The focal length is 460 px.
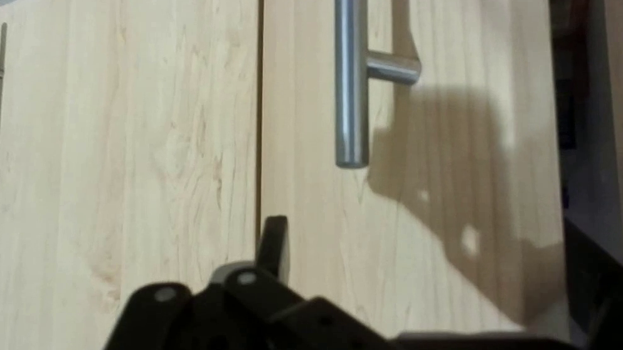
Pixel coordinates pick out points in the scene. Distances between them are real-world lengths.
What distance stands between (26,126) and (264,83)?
12.58 inches

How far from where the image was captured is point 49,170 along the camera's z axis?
48.9cm

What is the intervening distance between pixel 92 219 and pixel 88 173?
0.152ft

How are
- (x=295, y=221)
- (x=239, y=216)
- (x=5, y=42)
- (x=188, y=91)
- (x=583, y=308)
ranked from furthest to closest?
1. (x=5, y=42)
2. (x=188, y=91)
3. (x=239, y=216)
4. (x=295, y=221)
5. (x=583, y=308)

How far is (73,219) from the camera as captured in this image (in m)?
0.46

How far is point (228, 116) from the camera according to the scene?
14.88 inches

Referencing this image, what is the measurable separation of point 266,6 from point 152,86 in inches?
5.24

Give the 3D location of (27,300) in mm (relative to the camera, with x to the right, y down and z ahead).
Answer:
(-291, 130, 481)

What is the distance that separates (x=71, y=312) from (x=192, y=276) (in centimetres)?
15.7

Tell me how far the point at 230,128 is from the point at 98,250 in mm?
183

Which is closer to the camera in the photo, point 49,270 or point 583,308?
point 583,308

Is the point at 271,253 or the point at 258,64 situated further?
the point at 258,64

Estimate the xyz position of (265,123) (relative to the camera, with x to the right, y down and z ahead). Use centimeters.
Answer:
(-3.5, -4.0, 35.8)

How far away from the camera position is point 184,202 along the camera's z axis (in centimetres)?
39.0

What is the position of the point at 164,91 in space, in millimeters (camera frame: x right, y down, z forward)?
(-131, -75, 418)

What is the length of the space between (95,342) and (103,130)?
0.20m

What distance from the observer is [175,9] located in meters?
0.42

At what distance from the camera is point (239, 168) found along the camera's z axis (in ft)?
1.20

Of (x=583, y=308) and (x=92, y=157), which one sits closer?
(x=583, y=308)

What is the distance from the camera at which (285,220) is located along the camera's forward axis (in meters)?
0.15

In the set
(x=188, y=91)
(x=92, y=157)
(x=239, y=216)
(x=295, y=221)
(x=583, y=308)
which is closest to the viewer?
(x=583, y=308)

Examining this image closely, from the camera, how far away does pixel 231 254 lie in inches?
14.17

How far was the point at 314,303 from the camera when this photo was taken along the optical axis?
0.10m
